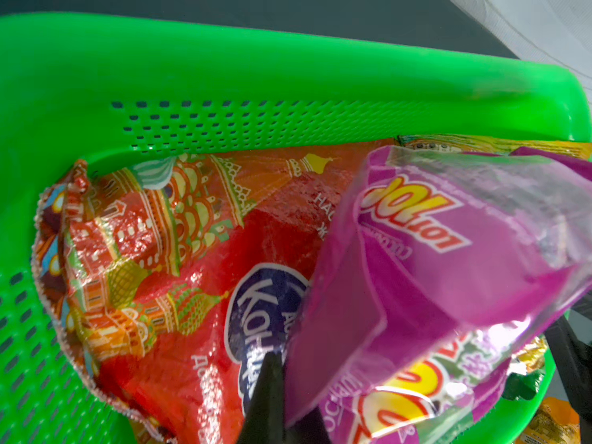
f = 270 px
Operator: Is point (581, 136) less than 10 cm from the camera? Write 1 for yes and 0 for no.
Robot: 0
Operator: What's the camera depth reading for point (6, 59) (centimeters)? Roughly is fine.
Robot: 6 cm
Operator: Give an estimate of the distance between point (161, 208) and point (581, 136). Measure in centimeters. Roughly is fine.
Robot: 28 cm
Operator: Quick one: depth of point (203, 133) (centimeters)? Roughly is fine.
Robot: 12 cm
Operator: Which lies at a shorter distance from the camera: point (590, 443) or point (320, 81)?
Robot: point (320, 81)
